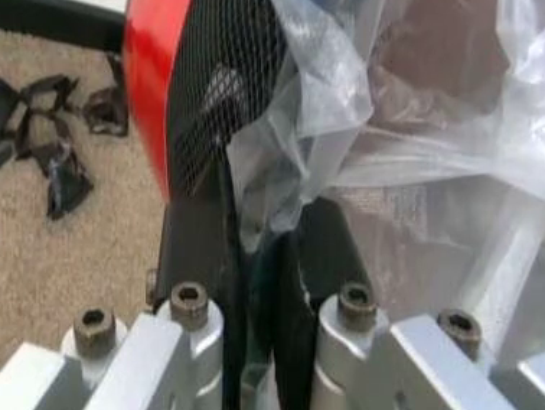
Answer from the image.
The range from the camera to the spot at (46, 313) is 42.4 centimetres.
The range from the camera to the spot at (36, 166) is 46.2 centimetres.
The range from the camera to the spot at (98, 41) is 53.6 centimetres.
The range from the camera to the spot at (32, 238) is 43.9 centimetres.
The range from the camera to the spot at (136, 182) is 53.5 centimetres.
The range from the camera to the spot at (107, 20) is 51.8 centimetres.
